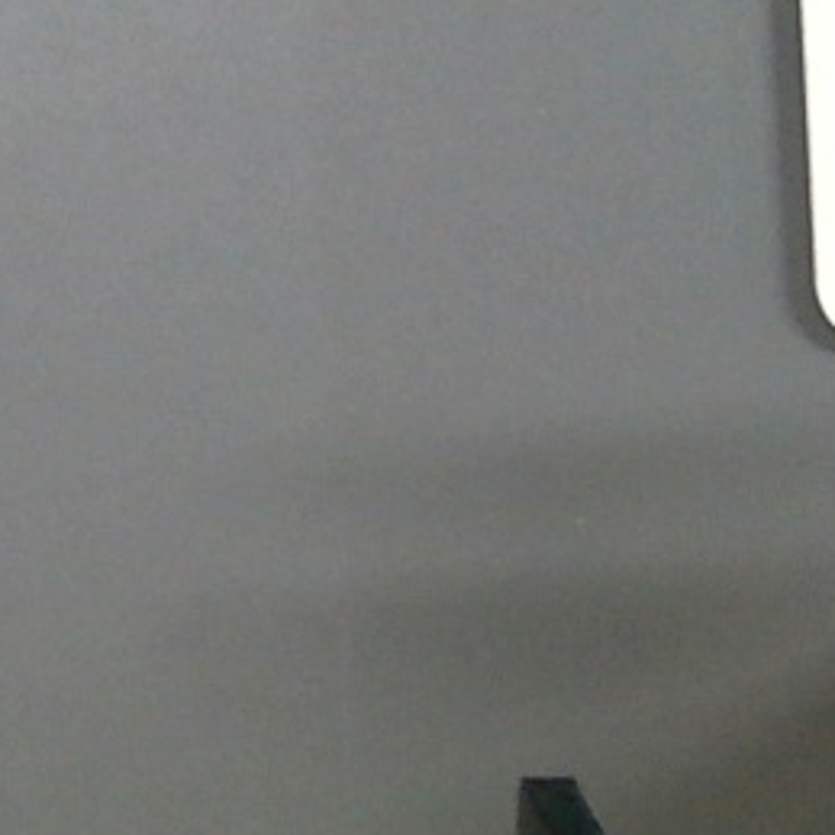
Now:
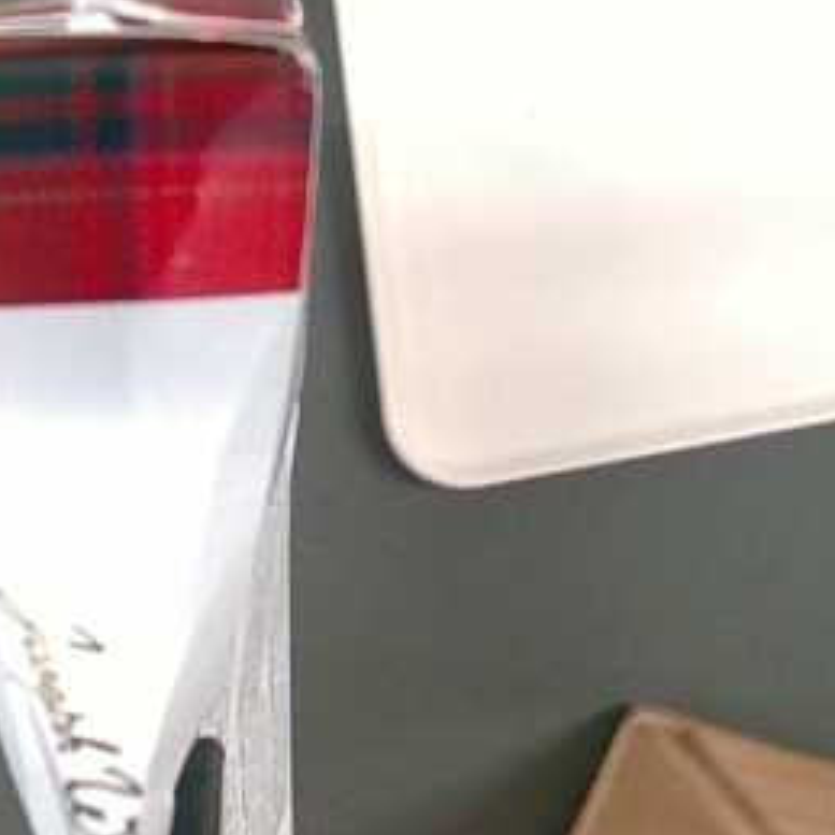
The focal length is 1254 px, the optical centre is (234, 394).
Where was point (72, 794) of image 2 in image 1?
moved
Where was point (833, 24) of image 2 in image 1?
out of view
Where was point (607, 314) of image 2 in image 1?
out of view
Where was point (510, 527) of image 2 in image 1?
out of view
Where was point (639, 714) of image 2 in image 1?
out of view
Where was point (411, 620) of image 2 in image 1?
[825, 479]
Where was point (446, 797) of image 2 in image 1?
out of view
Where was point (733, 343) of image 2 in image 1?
out of view
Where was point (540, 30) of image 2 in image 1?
out of view
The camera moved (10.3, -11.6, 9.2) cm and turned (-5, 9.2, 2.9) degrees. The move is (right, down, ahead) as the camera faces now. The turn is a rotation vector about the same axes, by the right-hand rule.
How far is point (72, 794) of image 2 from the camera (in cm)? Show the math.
Match in image 1: it moved, so can't triangulate
Depth ~ 11.8 cm
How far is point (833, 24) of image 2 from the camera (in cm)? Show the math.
Match in image 1: out of view, so can't triangulate
Depth ~ 45.9 cm
